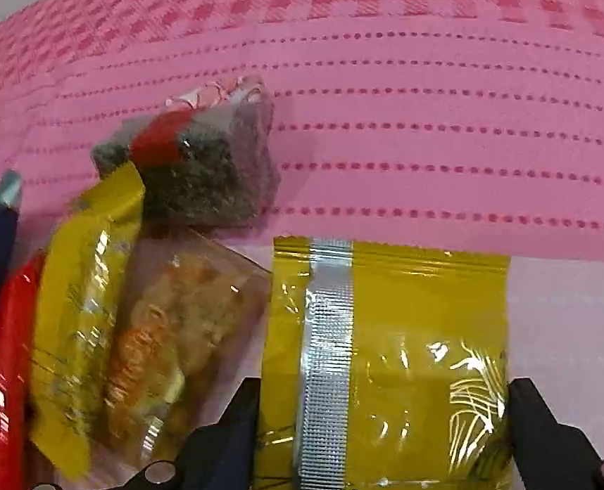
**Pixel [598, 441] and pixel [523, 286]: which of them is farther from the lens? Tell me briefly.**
Farther: pixel [523, 286]

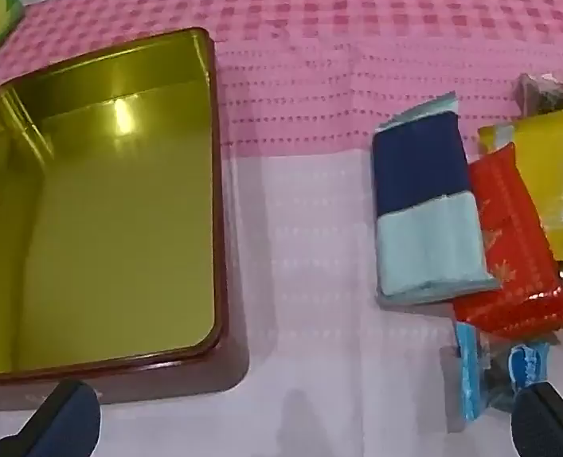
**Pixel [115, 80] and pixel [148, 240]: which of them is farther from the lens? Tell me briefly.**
Farther: pixel [115, 80]

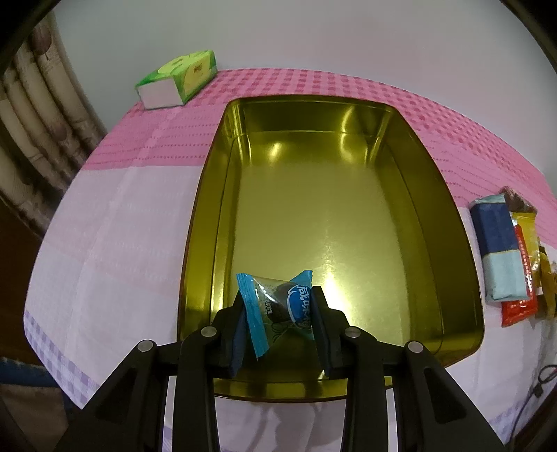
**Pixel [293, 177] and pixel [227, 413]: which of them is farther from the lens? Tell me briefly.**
Farther: pixel [293, 177]

